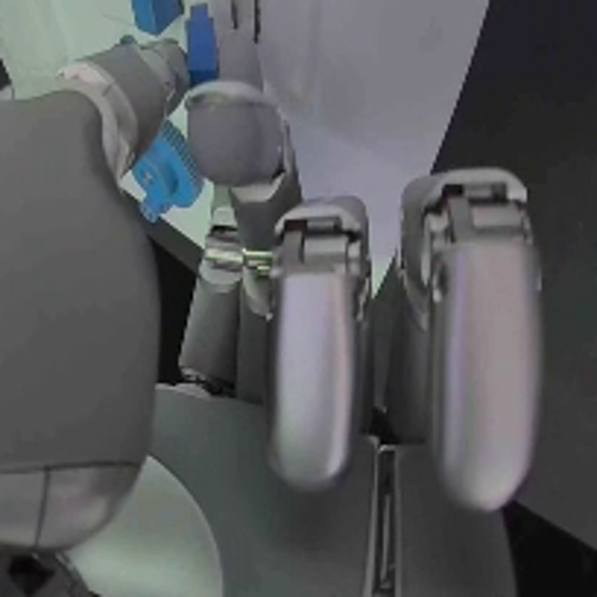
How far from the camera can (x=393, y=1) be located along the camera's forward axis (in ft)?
0.36

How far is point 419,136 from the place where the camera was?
0.14 metres

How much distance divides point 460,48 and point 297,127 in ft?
0.26

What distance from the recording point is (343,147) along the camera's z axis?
0.17 m

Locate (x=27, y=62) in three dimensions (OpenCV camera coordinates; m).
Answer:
(-0.202, -0.138, 0.232)

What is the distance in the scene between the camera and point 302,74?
139 millimetres

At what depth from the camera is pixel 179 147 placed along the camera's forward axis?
0.706 ft

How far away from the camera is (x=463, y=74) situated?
0.12m

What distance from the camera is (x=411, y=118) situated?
5.51 inches

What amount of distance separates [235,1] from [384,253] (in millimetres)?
117

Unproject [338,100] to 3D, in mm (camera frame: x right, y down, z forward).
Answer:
(17, -60, 150)

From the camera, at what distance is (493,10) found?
10.0 cm

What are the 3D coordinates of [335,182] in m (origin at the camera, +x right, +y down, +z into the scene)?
(0.017, -0.041, 0.183)

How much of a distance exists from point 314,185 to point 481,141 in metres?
0.08

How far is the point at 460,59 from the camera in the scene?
11.6 cm
